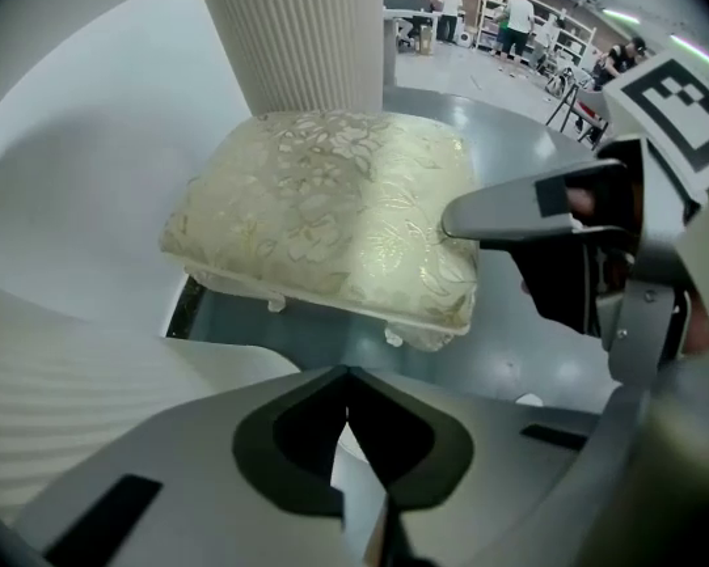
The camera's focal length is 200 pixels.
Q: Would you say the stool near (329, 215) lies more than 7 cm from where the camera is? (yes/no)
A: yes
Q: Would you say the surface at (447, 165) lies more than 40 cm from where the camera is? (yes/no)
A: no
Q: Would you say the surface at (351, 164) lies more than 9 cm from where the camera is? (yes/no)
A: yes
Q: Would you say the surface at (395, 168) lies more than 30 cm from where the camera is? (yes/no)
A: no
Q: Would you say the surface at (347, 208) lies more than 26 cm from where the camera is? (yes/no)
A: no
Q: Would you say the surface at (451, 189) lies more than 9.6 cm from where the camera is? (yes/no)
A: yes
